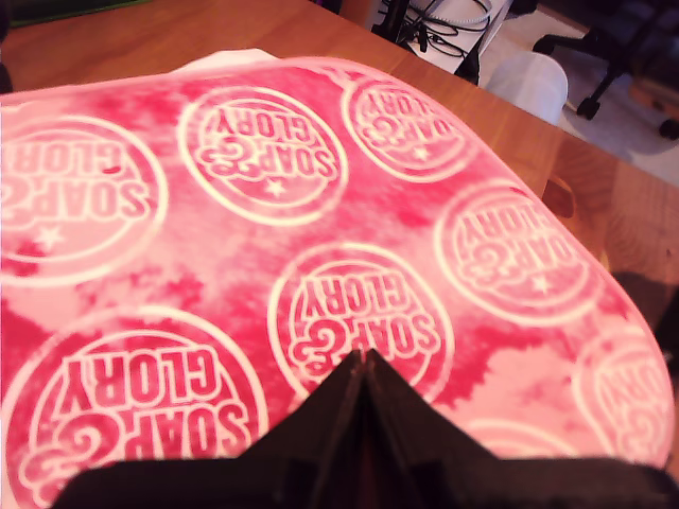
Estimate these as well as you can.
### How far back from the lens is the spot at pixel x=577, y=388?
12.8 cm

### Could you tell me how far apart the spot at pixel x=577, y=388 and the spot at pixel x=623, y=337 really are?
2.5 cm

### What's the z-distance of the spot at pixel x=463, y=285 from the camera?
14.3 cm

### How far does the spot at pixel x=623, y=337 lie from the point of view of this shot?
14.0 cm

